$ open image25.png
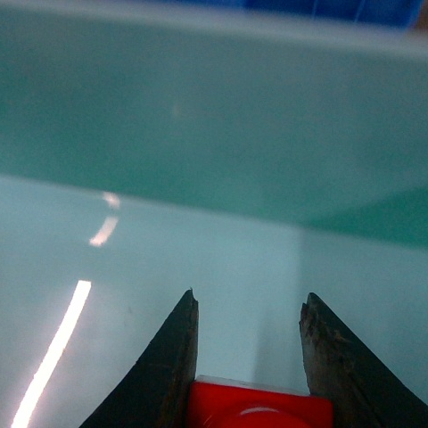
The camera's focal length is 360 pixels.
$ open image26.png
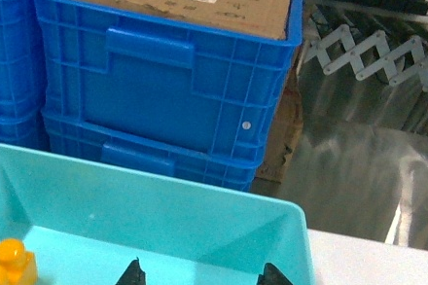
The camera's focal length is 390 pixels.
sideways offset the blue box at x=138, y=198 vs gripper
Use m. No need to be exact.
left by 0.04
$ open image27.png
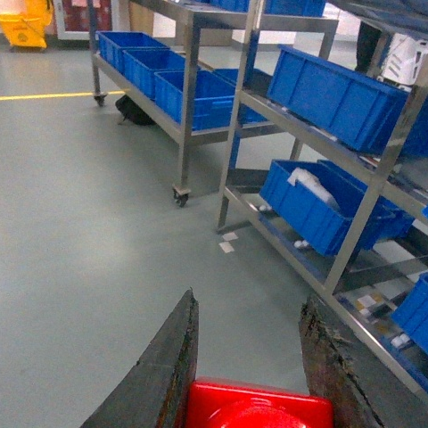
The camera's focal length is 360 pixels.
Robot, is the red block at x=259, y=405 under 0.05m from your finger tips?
yes
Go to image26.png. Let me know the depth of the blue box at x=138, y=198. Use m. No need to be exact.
0.39
